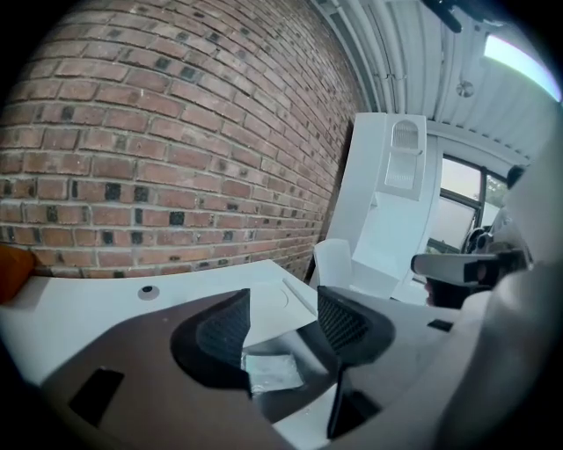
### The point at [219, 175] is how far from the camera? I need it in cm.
37.7 centimetres.

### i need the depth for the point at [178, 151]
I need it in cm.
26.8 centimetres.

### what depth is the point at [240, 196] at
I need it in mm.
457 millimetres.

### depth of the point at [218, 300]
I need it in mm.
69 millimetres.

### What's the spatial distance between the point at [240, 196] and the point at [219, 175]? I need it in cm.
10.6 centimetres.

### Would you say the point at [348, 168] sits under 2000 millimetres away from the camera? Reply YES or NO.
YES.

